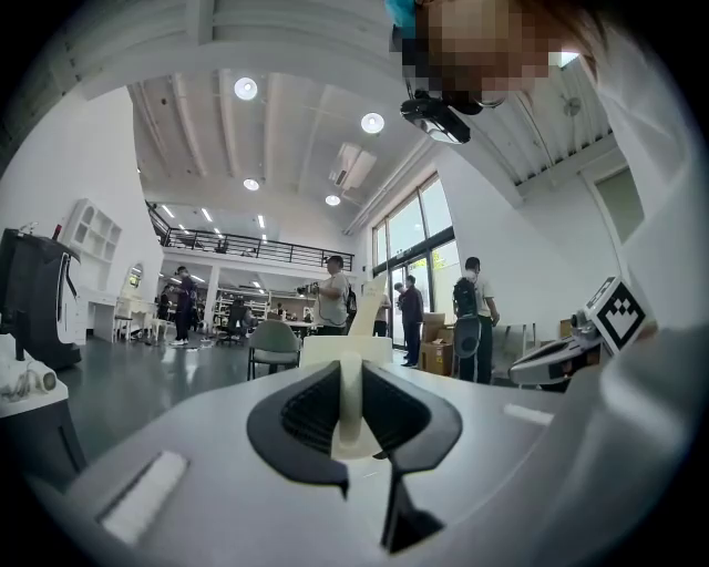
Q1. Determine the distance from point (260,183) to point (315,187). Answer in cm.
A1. approximately 237.9 centimetres

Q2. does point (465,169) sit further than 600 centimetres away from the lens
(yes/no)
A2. no

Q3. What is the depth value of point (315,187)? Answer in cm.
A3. approximately 627.9 centimetres

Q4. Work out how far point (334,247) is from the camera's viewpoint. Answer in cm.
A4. approximately 722.9 centimetres

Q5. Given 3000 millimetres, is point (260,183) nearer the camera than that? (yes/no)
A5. no

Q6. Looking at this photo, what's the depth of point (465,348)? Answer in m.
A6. approximately 1.534 metres

